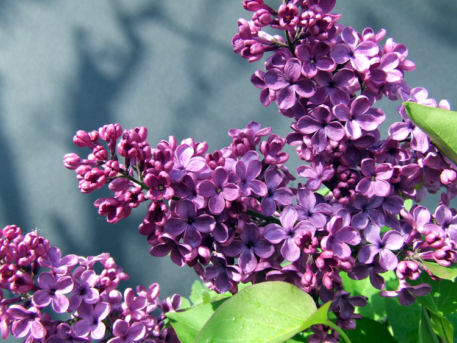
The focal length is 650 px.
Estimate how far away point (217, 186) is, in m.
0.244
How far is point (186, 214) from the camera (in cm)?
24.3
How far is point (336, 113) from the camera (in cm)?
25.2
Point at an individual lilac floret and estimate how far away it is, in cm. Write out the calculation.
Pixel: (289, 84)
Opposite edges: (271, 69), (305, 97)
Span in the image = √((305 - 271)² + (97 - 69)²) = 44 px
Actual span ≈ 1.7 cm
Depth = focal length × actual span / span in the image = 650 × 1.7 / 44 = 25.1 cm
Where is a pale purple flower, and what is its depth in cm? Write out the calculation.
Pixel: (288, 233)
Opposite edges: (284, 258), (292, 207)
Span in the image = √((292 - 284)² + (258 - 207)²) = 52 px
Actual span ≈ 2.0 cm
Depth = focal length × actual span / span in the image = 650 × 2.0 / 52 = 25.0 cm
